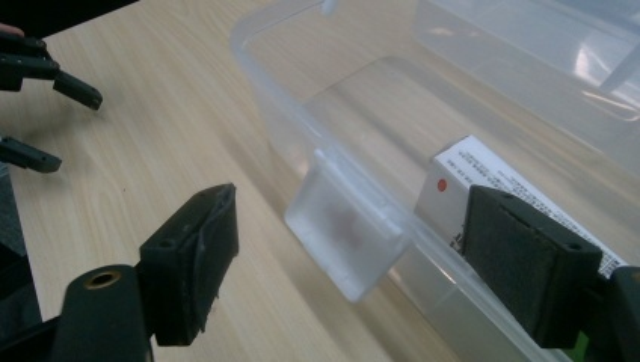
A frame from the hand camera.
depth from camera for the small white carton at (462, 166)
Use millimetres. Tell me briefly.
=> The small white carton at (462, 166) has a depth from the camera of 161 mm.
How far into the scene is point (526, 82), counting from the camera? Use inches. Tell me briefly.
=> From where the picture was taken, point (526, 82) is about 11.8 in away.
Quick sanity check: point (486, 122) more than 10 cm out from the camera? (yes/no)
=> Yes.
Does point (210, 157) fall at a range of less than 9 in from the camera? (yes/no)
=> No.
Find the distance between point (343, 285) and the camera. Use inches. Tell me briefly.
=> The range from the camera to point (343, 285) is 7.0 in.
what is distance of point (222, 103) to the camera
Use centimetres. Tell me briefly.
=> The depth of point (222, 103) is 33.6 cm.
